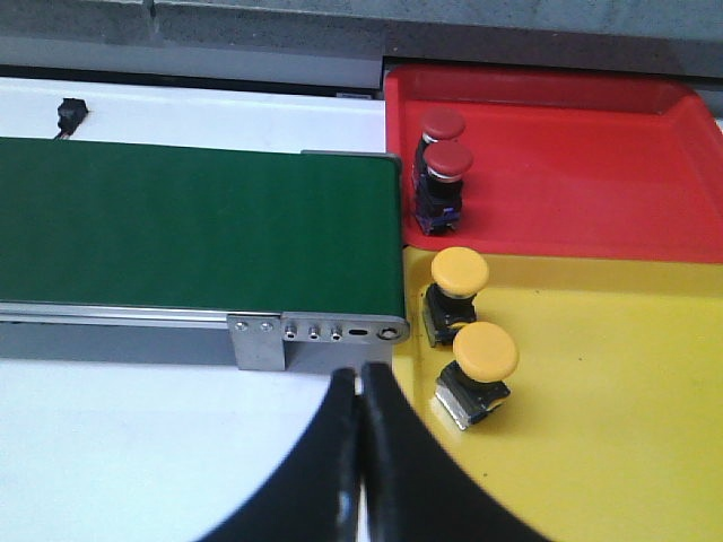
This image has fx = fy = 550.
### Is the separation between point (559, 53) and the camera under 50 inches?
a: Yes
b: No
a

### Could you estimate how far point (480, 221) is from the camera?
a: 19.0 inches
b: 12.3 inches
a

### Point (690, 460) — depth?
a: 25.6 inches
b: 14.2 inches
b

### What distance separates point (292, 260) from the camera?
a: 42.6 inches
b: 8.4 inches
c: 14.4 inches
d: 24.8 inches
c

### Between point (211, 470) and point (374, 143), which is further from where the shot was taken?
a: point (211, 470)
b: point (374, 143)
b

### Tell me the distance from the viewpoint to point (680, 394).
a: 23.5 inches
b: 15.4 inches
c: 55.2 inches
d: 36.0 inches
b

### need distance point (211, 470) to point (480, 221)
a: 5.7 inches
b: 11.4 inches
b

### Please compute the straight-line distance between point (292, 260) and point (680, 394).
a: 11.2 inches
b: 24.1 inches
a

